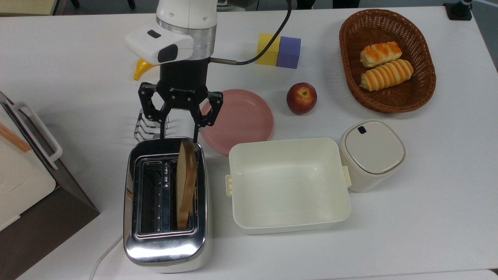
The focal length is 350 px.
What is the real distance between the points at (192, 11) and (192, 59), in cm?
7.6
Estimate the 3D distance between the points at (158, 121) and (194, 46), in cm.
17.1
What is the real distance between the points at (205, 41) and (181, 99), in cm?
12.0
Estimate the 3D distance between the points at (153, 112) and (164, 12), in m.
0.187
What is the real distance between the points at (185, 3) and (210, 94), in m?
0.165
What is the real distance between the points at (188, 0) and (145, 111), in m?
0.213
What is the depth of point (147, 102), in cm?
57.7
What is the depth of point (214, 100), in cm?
58.8
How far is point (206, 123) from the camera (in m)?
0.616
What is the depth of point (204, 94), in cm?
57.5
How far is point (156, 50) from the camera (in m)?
0.455
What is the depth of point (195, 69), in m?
0.523
